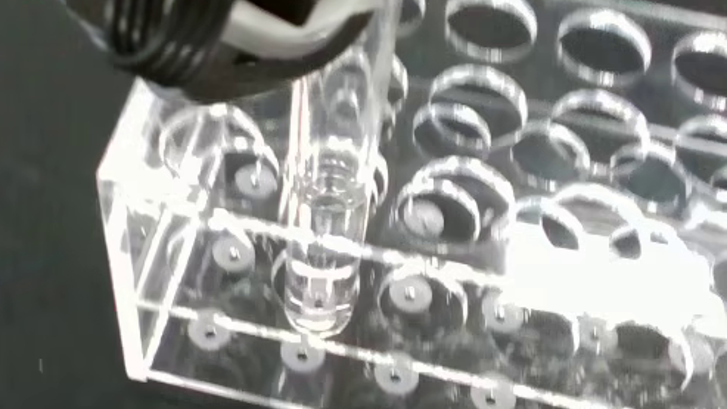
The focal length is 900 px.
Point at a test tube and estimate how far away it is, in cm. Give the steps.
Location: (316, 214)
Opposite edges: (290, 139), (376, 150)
Span in pixels = √((376 - 290)² + (150 - 139)²) = 87 px
Real span ≈ 1.7 cm
Depth = focal length · real span / span in pixels = 900 · 1.7 / 87 = 17.6 cm
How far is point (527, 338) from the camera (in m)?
0.220
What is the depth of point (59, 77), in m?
0.276
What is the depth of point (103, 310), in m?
0.235
